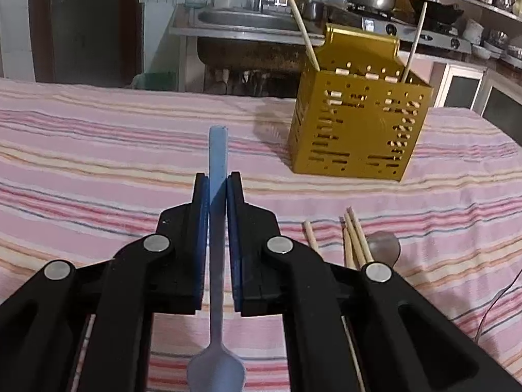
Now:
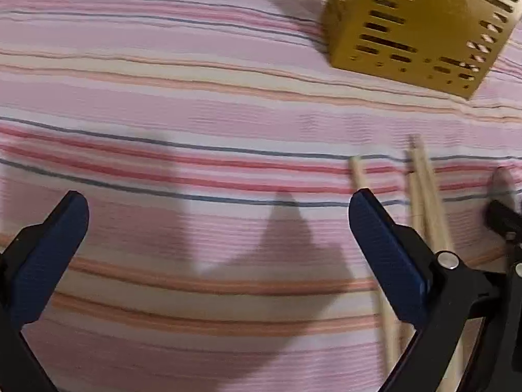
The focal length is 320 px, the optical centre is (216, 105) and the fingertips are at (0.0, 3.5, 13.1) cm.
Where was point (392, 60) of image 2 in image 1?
[334, 163]
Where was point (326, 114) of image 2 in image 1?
[289, 200]
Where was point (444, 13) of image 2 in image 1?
[365, 127]
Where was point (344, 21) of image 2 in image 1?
[299, 143]
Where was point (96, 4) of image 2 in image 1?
[135, 133]
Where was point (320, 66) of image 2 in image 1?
[286, 173]
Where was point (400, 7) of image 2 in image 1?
[334, 130]
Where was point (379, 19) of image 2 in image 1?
[321, 139]
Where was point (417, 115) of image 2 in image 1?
[353, 196]
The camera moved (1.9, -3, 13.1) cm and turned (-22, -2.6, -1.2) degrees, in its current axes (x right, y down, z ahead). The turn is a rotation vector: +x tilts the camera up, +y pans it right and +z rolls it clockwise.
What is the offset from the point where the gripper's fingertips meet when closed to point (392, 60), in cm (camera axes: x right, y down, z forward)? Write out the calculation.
Match in image 1: (334, 163)
Lens distortion: too large to triangulate
Estimated depth: about 21.8 cm
Right of the camera: about 13.5 cm
Down from the camera: about -3.5 cm
From the fingertips = (right, down, depth) - fingertips = (13.5, -3.5, 21.8) - (0.0, 3.5, 13.1) = (13.5, -7.0, 8.7) cm
Is that point where the fingertips would close? no
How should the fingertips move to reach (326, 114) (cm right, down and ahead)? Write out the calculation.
Match in image 1: (289, 200)
Lens distortion: too large to triangulate
Estimated depth: about 19.4 cm
Right of the camera: about 7.0 cm
Down from the camera: about 0.6 cm
From the fingertips = (right, down, depth) - fingertips = (7.0, 0.6, 19.4) - (0.0, 3.5, 13.1) = (7.0, -2.9, 6.3) cm
Is that point where the fingertips would close? no
